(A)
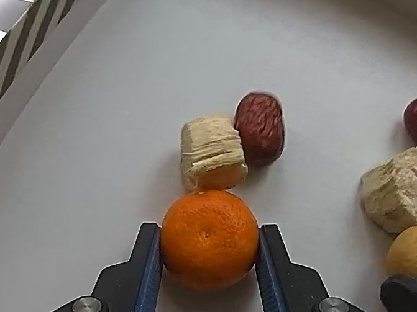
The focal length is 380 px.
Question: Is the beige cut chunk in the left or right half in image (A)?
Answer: right

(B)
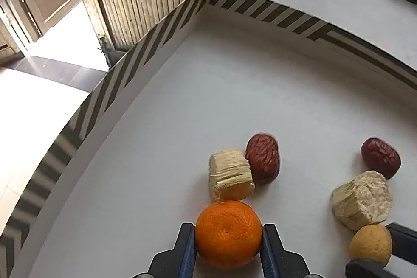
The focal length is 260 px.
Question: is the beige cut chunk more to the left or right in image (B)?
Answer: right

